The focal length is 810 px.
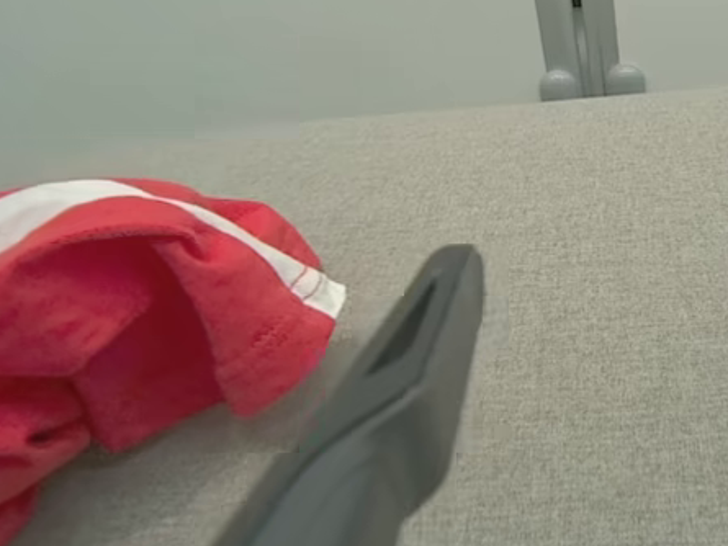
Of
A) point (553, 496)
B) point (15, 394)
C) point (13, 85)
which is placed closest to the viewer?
point (553, 496)

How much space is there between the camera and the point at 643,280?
28.2 cm

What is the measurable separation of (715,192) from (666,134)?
70 millimetres

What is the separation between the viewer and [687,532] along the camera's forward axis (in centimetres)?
20.2

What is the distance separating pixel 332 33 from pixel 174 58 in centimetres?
17.4

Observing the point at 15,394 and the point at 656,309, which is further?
the point at 656,309

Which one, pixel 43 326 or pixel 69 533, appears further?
pixel 69 533

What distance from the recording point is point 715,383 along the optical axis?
0.235m

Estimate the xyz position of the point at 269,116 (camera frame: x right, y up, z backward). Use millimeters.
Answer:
(-97, 168, -923)

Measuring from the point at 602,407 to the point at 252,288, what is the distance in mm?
107

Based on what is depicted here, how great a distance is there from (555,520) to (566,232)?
0.134 meters

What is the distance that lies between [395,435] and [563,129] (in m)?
0.342

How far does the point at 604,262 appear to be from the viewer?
29.6cm

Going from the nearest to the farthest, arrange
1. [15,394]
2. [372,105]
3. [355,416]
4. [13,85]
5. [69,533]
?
[355,416]
[15,394]
[69,533]
[372,105]
[13,85]

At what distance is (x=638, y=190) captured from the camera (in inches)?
13.10

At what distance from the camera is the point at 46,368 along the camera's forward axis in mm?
237

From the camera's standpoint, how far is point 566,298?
0.286 meters

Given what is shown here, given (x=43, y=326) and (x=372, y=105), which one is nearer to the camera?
(x=43, y=326)

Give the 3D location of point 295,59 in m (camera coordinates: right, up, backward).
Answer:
(-0.068, 0.219, -0.873)

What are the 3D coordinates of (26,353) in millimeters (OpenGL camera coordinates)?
(-80, -19, -235)

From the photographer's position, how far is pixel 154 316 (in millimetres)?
250

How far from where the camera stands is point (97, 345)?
0.239 meters

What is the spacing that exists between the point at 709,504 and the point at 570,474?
4.0cm
